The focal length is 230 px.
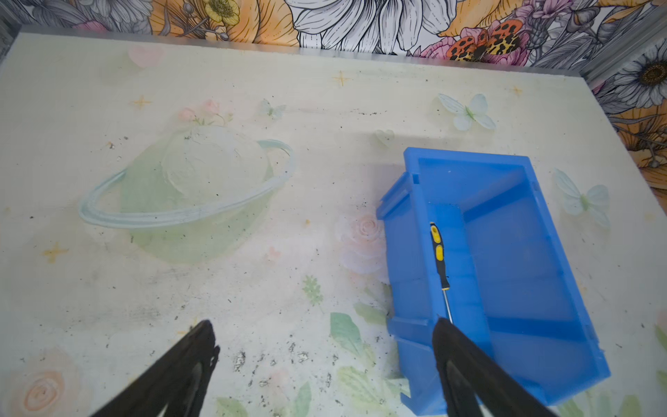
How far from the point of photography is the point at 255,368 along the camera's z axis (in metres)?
0.257

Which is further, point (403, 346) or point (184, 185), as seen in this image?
point (184, 185)

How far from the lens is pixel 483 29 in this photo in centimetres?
47.2

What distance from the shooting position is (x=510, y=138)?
0.442 metres

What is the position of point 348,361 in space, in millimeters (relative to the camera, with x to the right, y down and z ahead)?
(26, 175, 272)

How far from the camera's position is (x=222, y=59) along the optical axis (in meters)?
0.412

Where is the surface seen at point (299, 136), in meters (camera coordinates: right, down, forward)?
(-0.042, -0.097, 0.376)

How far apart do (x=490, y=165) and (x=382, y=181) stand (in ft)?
0.459

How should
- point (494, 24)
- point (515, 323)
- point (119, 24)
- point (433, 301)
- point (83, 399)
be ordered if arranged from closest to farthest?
point (433, 301) → point (83, 399) → point (515, 323) → point (119, 24) → point (494, 24)

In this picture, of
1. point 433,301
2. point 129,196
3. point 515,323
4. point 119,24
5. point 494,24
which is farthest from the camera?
point 494,24

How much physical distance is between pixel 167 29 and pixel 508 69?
725 millimetres

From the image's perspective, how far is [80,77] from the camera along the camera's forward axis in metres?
0.360

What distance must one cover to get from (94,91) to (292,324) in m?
0.434

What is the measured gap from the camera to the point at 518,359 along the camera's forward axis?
10.64 inches

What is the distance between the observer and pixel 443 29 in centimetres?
46.6

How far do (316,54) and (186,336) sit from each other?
507mm

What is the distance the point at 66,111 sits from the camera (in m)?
0.336

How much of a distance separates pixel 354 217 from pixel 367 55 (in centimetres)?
34.6

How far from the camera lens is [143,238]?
28.9 centimetres

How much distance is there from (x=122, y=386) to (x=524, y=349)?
17.00 inches

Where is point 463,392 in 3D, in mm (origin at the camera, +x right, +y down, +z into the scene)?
(48, 62, 81)

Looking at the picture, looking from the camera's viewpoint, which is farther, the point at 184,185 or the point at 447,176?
the point at 184,185

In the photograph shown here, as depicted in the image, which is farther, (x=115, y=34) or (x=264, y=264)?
(x=115, y=34)
